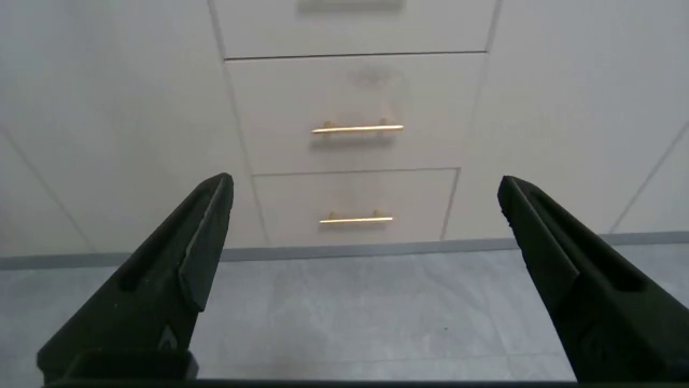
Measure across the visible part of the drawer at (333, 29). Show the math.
Real span ≈ 40.2 cm
Opposite edges: (220, 29), (489, 29)
Span in pixels = 489 - 220 = 269 px
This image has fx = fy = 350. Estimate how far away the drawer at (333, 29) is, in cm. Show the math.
Depth = focal length * real span / span in pixels = 350 * 40.2 / 269 = 52.3 cm
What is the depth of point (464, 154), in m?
0.692
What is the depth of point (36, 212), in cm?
75.7
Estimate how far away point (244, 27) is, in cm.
51.5
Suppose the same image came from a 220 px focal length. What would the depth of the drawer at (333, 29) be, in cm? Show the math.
Depth = focal length * real span / span in pixels = 220 * 40.2 / 269 = 32.9 cm
